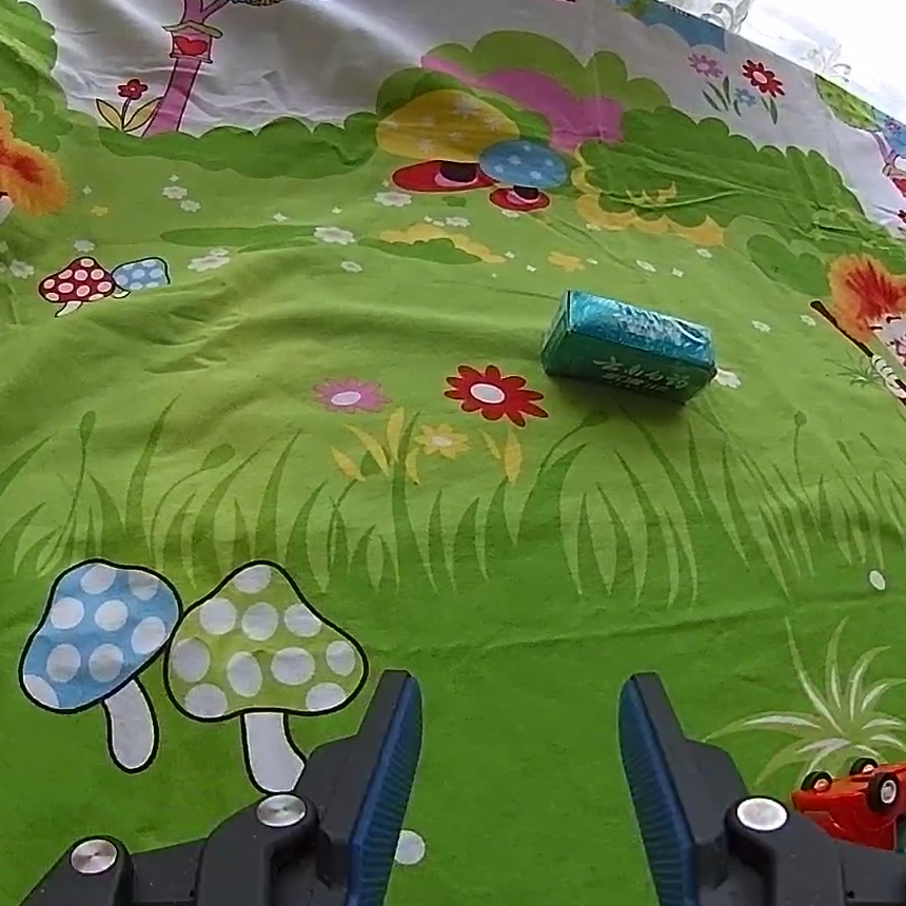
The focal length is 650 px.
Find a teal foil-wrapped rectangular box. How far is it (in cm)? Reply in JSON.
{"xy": [625, 352], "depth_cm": 26.0}
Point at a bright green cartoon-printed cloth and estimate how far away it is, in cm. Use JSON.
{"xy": [422, 550], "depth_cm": 21.0}
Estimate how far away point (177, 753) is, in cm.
14.9
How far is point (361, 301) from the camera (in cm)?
27.1
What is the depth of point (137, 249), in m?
0.253
